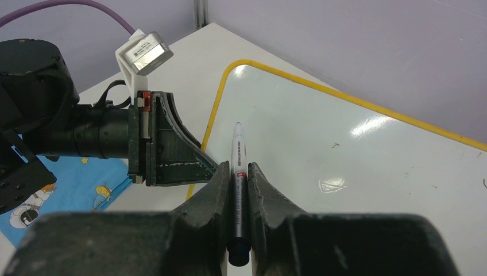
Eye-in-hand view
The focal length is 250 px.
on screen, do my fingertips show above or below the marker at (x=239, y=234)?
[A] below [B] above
[B]
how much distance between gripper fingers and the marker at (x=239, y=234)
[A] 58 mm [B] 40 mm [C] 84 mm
[A]
